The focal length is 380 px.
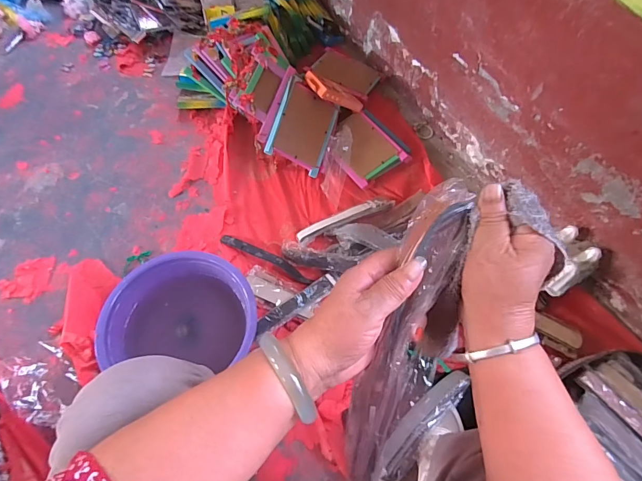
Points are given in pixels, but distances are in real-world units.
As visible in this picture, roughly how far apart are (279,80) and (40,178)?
2.246ft

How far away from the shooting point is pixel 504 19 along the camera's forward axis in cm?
77.8

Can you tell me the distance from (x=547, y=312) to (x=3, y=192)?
137.4cm

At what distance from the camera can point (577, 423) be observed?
10.27 inches

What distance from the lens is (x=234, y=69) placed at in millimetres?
1046

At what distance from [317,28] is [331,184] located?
2.073 ft

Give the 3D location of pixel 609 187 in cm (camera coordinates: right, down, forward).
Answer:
(57.2, -10.6, 75.2)

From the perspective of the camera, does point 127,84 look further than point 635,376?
Yes

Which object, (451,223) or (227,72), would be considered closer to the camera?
(451,223)

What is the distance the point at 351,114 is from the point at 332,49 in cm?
34.1

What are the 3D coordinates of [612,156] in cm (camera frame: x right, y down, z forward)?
(55.6, -16.0, 72.2)

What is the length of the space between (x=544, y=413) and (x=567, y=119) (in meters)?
0.711

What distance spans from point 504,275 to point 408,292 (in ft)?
0.221

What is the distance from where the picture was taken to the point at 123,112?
1.152 m

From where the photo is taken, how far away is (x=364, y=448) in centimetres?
32.7

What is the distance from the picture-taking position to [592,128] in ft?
2.393

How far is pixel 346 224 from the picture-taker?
0.934 m

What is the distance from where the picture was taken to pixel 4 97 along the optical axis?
116.4 cm

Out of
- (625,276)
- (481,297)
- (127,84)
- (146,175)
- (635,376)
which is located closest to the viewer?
(481,297)

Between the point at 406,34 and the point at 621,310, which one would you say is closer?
the point at 621,310

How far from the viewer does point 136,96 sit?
1.182 m

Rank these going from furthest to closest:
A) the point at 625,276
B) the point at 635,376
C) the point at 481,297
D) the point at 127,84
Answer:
the point at 127,84, the point at 625,276, the point at 635,376, the point at 481,297

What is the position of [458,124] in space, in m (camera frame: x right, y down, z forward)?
(0.377, -0.319, 1.042)
